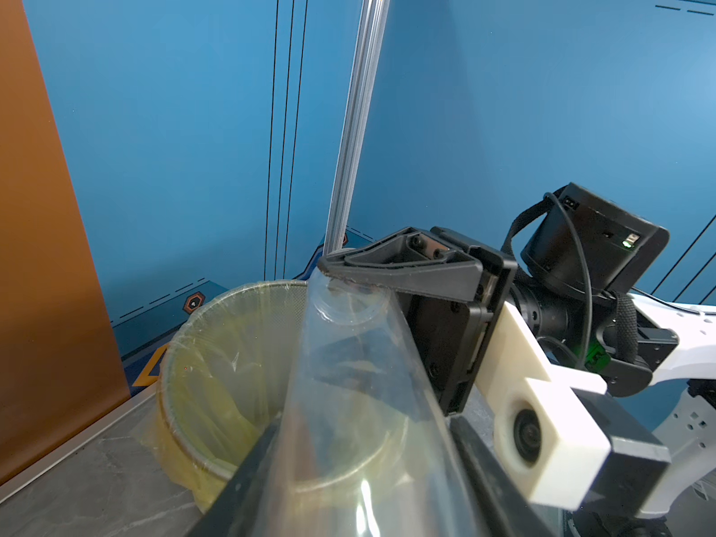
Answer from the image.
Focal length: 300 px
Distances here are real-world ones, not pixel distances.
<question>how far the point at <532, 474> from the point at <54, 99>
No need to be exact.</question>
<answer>504 millimeters.</answer>
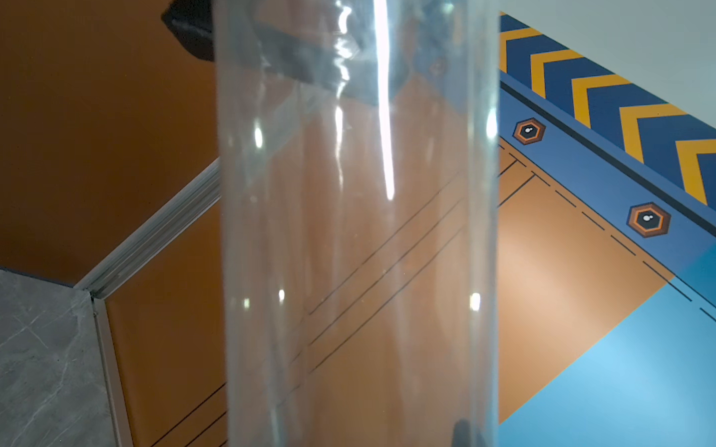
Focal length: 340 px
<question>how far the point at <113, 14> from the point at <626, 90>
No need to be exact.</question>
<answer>730 millimeters.</answer>
